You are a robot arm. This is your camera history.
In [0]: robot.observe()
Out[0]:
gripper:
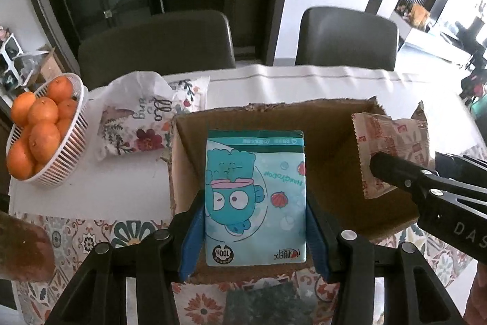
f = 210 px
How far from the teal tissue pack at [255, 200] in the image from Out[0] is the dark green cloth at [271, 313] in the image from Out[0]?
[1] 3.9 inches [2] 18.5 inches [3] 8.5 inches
3
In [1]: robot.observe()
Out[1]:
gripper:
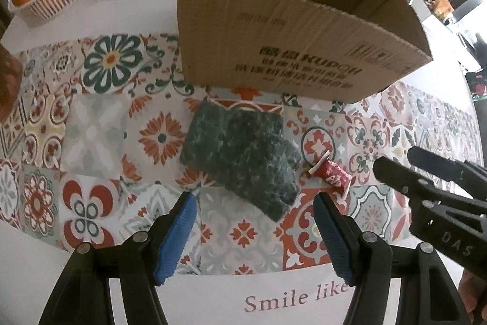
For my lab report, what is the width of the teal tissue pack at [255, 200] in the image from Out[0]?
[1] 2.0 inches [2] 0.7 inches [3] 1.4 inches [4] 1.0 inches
1
